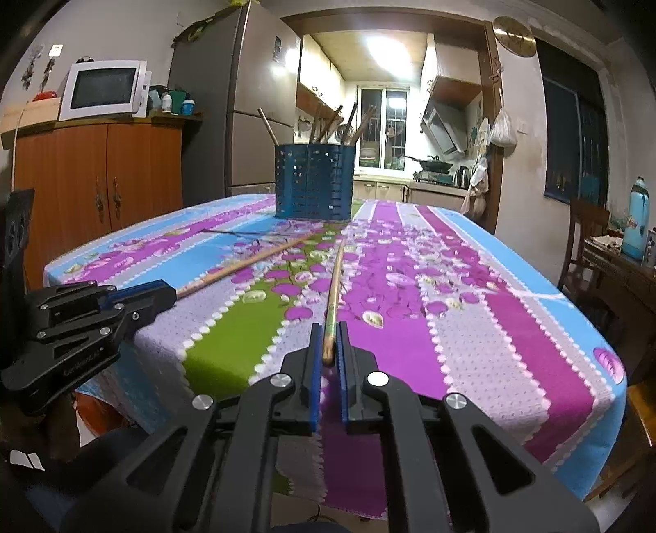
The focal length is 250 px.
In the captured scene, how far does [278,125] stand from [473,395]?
144.8cm

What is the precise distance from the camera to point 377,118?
3241 mm

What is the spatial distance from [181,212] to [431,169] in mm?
2224

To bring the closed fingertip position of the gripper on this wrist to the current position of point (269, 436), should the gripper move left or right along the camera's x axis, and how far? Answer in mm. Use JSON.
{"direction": "left", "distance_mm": 17}

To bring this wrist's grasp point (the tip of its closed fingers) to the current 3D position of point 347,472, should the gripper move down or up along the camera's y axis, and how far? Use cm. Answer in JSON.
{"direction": "down", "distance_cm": 7.3}

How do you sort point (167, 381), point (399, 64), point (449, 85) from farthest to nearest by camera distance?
1. point (399, 64)
2. point (449, 85)
3. point (167, 381)

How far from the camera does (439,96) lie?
169.9 centimetres

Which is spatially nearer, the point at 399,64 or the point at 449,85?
the point at 449,85

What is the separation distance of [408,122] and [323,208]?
11.910 feet

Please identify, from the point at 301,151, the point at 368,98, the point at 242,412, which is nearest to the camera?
the point at 242,412

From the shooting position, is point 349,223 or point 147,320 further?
point 349,223

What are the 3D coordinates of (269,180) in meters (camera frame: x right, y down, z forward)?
(-0.318, -0.483, 1.253)

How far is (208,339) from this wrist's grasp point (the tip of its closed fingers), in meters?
0.073

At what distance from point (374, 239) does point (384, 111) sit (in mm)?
3740

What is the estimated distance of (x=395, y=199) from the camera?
10.107 feet

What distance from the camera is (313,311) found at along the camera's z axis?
17.3 centimetres

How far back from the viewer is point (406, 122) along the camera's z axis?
3163mm

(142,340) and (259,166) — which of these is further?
(259,166)

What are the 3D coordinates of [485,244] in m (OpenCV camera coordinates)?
(0.269, -0.047, 0.373)

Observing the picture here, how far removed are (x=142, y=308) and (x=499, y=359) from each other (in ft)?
0.748

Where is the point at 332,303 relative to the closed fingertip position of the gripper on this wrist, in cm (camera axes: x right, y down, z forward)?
(0.1, -1.5, 4.0)

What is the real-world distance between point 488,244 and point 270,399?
1.420 feet

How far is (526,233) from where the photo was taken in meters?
1.265

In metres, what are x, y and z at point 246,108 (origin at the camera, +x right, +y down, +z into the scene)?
(-0.384, -0.751, 0.940)

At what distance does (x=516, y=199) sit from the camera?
1216 millimetres

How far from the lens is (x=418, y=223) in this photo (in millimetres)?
476

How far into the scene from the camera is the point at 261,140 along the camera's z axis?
1.109 meters
